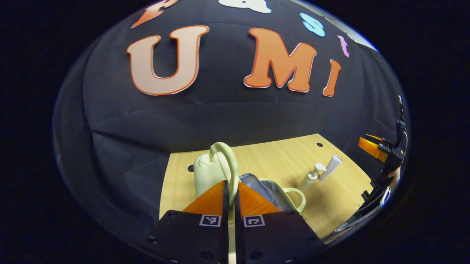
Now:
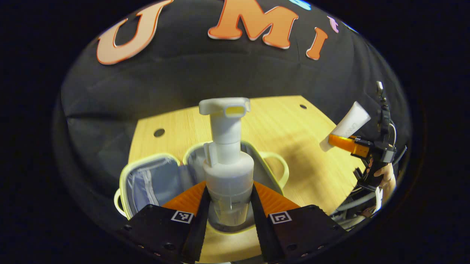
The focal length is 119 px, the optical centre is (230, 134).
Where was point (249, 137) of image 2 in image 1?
[273, 176]
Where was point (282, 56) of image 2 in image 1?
[303, 100]
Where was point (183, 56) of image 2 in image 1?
[221, 103]
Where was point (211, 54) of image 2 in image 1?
[245, 102]
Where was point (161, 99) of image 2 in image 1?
[197, 138]
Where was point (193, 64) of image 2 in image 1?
[229, 111]
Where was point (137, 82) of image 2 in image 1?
[177, 119]
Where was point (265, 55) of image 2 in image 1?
[289, 101]
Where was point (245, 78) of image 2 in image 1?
[271, 124]
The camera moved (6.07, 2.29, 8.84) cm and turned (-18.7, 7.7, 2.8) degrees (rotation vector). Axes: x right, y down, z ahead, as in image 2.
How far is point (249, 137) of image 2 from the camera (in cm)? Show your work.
In image 1: (273, 176)
Lens distortion: too large to triangulate
Depth ≈ 43.5 cm
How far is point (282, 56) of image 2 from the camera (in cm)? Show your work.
In image 1: (303, 100)
Lens distortion: too large to triangulate
Depth ≈ 42.6 cm
